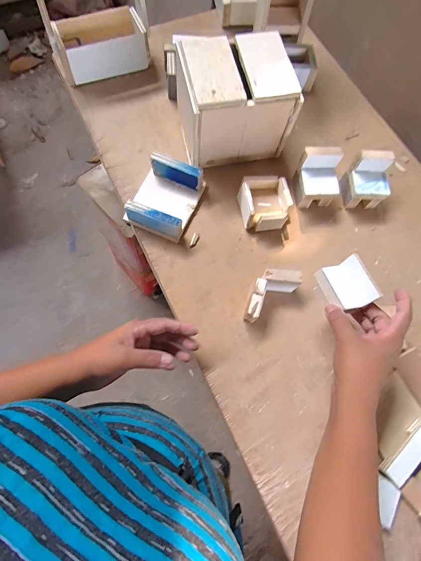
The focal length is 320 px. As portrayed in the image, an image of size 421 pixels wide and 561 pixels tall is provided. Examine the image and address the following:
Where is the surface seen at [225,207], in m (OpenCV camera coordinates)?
(0.026, -0.124, 0.544)

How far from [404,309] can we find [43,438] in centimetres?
38.8

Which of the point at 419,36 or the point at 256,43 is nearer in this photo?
the point at 256,43

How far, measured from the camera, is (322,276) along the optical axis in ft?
1.348

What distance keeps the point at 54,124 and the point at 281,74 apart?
145.0 cm

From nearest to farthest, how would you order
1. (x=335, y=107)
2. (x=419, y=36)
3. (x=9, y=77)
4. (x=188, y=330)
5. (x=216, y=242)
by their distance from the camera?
1. (x=188, y=330)
2. (x=216, y=242)
3. (x=335, y=107)
4. (x=419, y=36)
5. (x=9, y=77)

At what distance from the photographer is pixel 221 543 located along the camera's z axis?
0.799ft

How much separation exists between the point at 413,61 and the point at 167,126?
565 millimetres

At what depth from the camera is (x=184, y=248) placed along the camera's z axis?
51.3 centimetres

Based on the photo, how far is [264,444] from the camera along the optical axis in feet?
1.397

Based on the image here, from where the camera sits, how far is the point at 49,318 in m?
1.233

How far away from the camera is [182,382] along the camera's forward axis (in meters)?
1.180

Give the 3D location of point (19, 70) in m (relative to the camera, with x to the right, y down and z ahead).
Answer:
(-0.966, -1.062, 1.618)

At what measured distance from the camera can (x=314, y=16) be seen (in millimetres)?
843

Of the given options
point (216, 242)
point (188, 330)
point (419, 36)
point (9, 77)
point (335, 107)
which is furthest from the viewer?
point (9, 77)

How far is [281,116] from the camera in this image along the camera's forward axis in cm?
47.8

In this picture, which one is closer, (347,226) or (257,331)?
(257,331)

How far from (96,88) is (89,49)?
0.067 m

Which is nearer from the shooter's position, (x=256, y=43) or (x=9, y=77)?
(x=256, y=43)

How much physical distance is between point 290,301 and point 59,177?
1.343 metres

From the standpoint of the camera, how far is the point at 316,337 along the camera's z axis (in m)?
0.480

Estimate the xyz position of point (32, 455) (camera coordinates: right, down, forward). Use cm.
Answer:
(-12.6, 12.4, 22.7)

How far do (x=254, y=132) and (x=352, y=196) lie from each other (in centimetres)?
18.9
